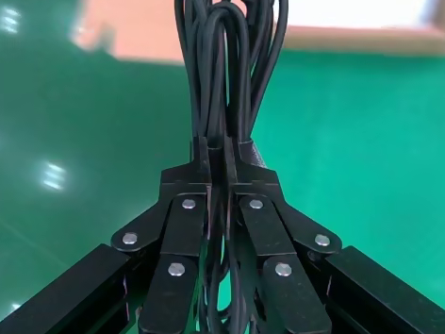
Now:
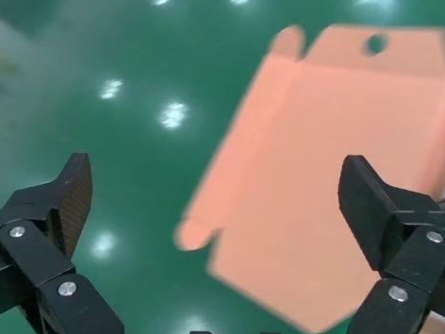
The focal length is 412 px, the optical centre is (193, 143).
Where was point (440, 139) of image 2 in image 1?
out of view
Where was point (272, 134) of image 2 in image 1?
out of view
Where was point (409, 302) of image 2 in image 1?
on the gripper
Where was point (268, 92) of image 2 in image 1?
out of view
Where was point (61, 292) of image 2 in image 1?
on the gripper
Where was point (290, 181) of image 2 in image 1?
out of view
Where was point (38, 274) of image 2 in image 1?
on the gripper
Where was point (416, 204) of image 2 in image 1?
on the gripper
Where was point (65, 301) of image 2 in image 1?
on the gripper
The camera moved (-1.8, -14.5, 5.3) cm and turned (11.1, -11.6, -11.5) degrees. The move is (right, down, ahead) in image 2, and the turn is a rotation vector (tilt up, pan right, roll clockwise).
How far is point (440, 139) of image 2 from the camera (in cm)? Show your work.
In image 1: out of view, so can't triangulate
Depth ≈ 36.5 cm
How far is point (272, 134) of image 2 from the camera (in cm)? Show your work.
In image 1: out of view, so can't triangulate
Depth ≈ 50.1 cm
